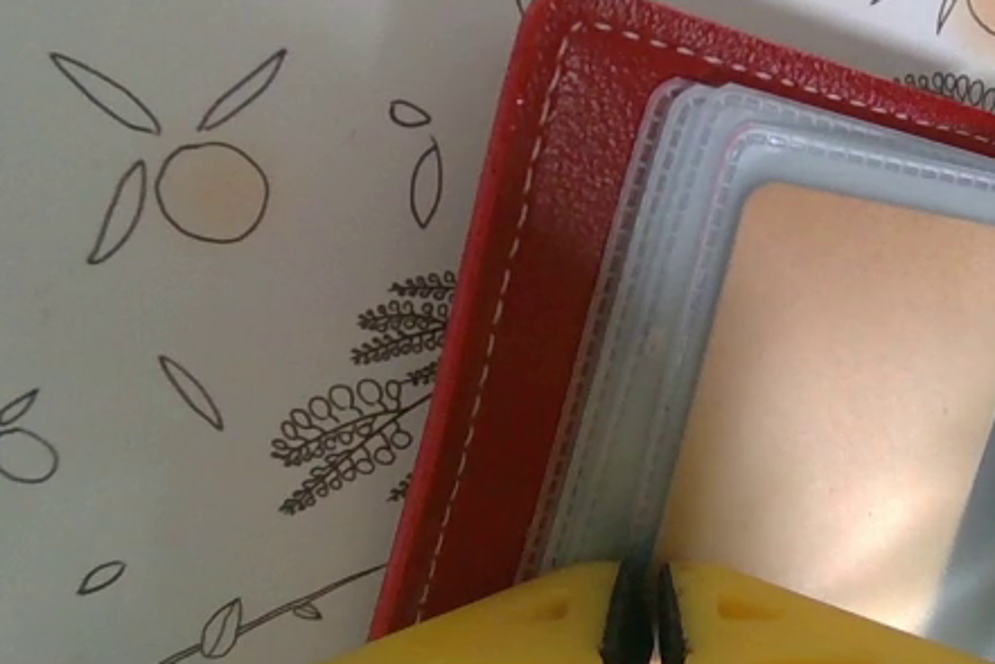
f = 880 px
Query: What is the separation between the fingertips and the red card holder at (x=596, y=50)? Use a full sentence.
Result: Right now, the red card holder is 2.2 in from the gripper tips.
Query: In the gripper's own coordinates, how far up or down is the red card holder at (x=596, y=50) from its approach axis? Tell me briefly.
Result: It's 2.2 in up.
